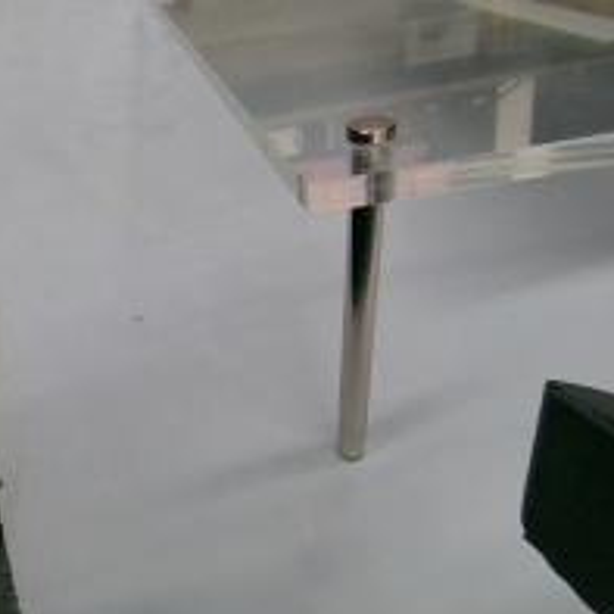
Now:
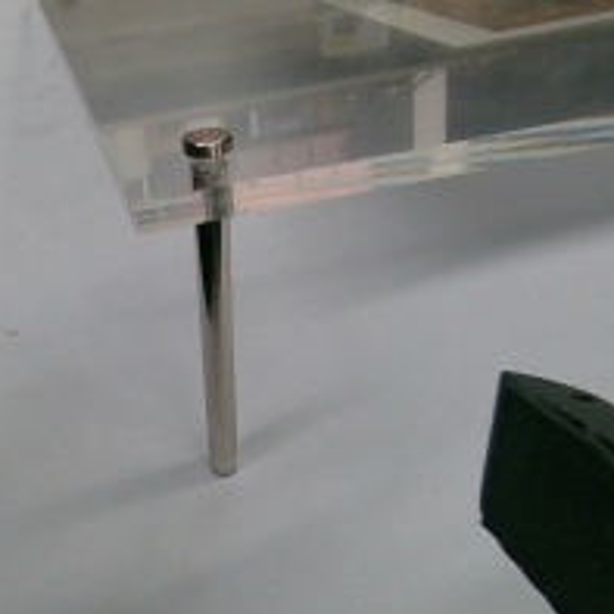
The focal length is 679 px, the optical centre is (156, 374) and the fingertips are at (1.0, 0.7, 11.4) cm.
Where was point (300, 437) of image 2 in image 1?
[428, 427]
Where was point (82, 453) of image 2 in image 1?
[209, 433]
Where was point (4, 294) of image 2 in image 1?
[129, 282]
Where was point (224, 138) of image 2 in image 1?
[388, 125]
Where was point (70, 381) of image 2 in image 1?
[196, 366]
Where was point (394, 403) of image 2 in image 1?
[523, 398]
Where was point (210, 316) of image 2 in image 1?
[355, 301]
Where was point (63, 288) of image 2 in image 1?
[187, 277]
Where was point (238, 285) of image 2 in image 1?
[384, 272]
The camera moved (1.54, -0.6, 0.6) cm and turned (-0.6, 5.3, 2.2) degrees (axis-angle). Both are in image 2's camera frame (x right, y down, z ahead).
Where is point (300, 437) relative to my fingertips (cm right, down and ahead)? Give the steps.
In image 1: (428, 427)
Lens distortion: small
With the camera's turn undone = (428, 427) rotated by (0.6, -5.3, -2.2) degrees = (359, 409)
Parallax in x = 359 - 300 = 59 px
Pixels from centre = 359 - 156 = 203 px
Depth = (focal length * move right - pixels from centre * move ahead) / parallax = (679 * 1.54 - 203 * 0.6) / 59 = (1045.66 - 121.8) / 59 = 923.86 / 59 = 15.7 cm
Right of the camera = (x - centre x) * depth / focal length = (300 - 156) * 15.7 / 679 = 3.3 cm
Down from the camera = (y - centre y) * depth / focal length = (437 - 374) * 15.7 / 679 = 1.5 cm
From the fingertips = (right, down, depth) - fingertips = (3.3, 1.5, 15.7) - (1.0, 0.7, 11.4) = (2.3, 0.8, 4.3) cm
Between the fingers? no
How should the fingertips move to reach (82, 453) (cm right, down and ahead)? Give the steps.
In image 1: (209, 433)
Lens distortion: small
With the camera's turn undone = (209, 433) rotated by (0.6, -5.3, -2.2) degrees = (148, 425)
Parallax in x = 148 - 82 = 66 px
Pixels from centre = 148 - 156 = -8 px
Depth = (focal length * move right - pixels from centre * move ahead) / parallax = (679 * 1.54 - (-8) * 0.6) / 66 = (1045.66 - (-4.8)) / 66 = 1050.46 / 66 = 15.9 cm
Right of the camera = (x - centre x) * depth / focal length = (82 - 156) * 15.9 / 679 = -1.7 cm
Down from the camera = (y - centre y) * depth / focal length = (453 - 374) * 15.9 / 679 = 1.8 cm
From the fingertips = (right, down, depth) - fingertips = (-1.7, 1.8, 15.9) - (1.0, 0.7, 11.4) = (-2.7, 1.1, 4.5) cm
Between the fingers? no
